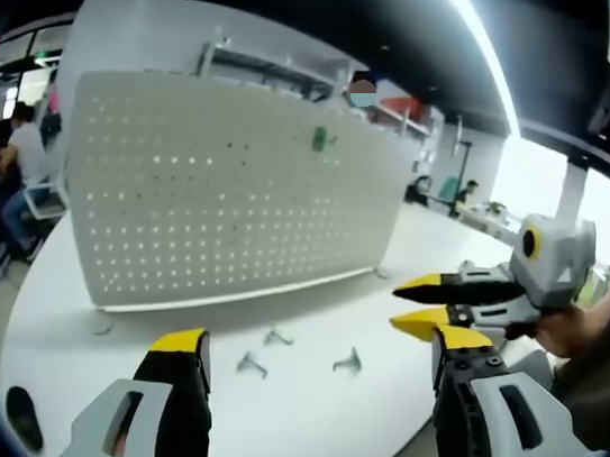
1. What depth would a depth sensor at the camera report for the point at (493, 137)? I need it in meters.
3.528
2. What depth would a depth sensor at the camera report for the point at (170, 215)? I need it in meters.
0.308
3. What depth would a depth sensor at the camera report for the point at (364, 231)? I need it in meters.
0.571
4. What depth would a depth sensor at the camera report for the point at (190, 39)? I need it in meters.
1.759
